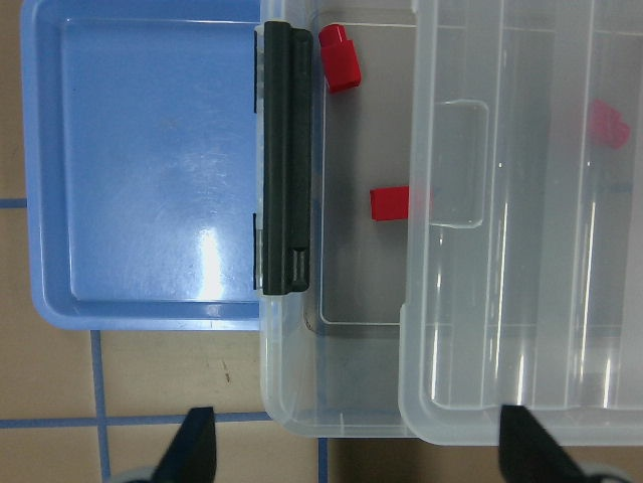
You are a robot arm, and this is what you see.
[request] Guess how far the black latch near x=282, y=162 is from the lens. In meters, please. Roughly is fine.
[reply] The depth is 0.31 m.
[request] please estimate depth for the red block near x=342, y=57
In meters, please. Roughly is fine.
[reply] I'd say 0.44 m.
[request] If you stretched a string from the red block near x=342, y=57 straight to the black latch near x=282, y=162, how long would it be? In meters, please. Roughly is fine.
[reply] My estimate is 0.18 m.
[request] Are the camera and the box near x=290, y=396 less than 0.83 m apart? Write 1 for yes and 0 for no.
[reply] 1
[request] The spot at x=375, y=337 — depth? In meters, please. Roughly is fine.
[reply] 0.50 m or so.
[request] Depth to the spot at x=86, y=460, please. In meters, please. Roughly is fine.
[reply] Somewhere near 0.51 m.
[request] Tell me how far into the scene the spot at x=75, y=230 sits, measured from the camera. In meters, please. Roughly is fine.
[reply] Its depth is about 0.48 m.
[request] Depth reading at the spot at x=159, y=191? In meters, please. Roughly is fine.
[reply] 0.48 m or so.
